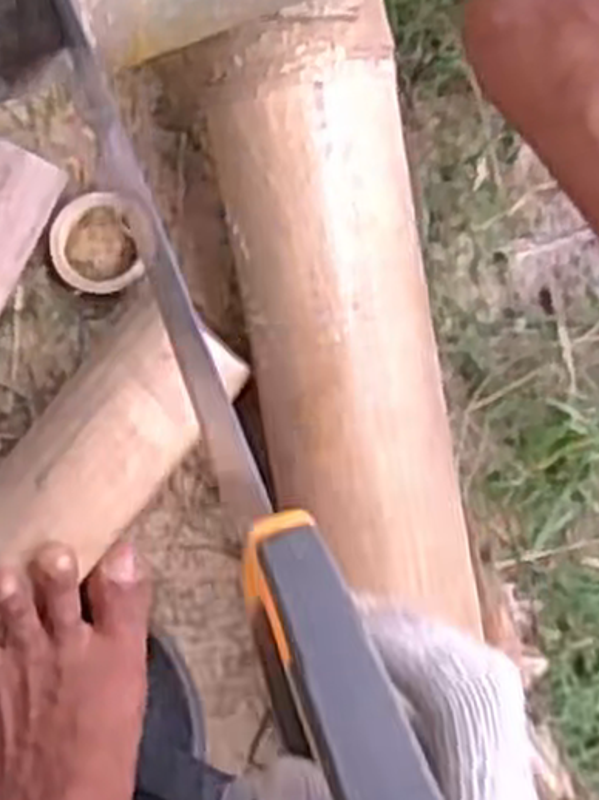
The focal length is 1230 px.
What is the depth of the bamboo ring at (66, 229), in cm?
63.1
